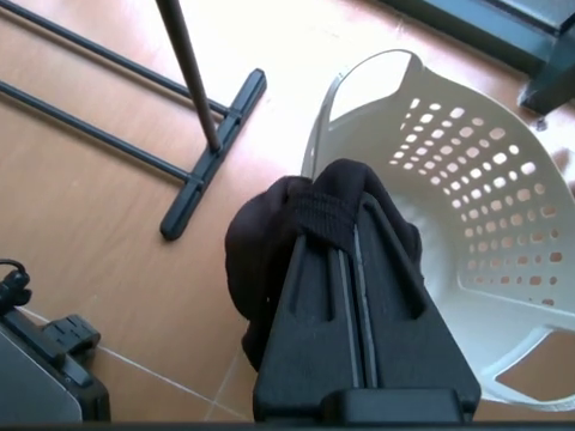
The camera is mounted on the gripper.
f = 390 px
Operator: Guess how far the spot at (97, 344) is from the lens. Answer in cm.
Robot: 69.5 centimetres
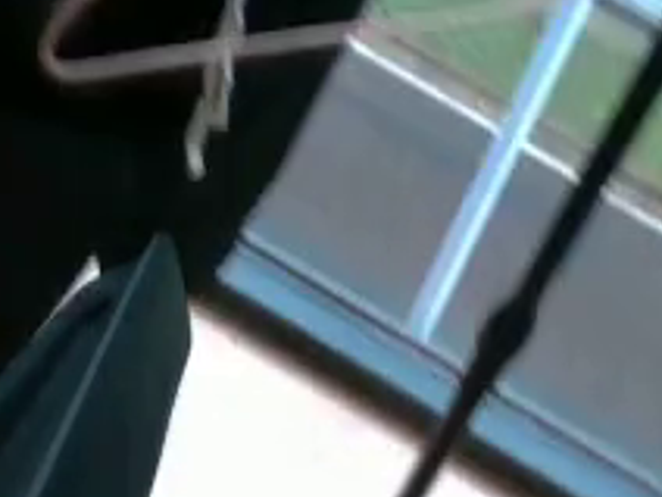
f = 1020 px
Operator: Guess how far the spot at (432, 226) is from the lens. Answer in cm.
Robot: 150.1 centimetres
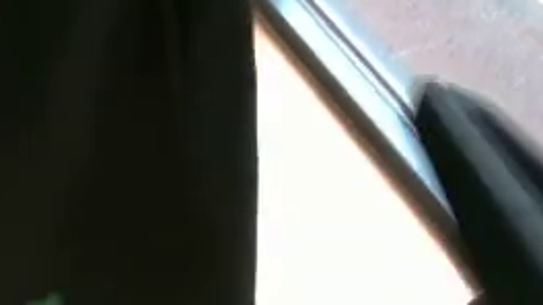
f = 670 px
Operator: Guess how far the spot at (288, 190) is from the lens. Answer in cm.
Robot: 134.1 centimetres
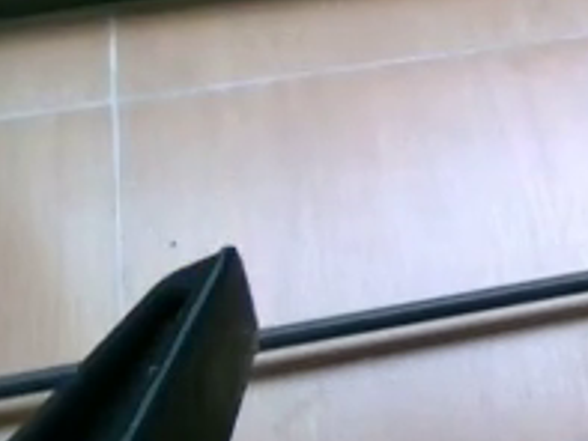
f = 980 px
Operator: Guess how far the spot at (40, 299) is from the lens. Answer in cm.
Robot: 93.9 centimetres
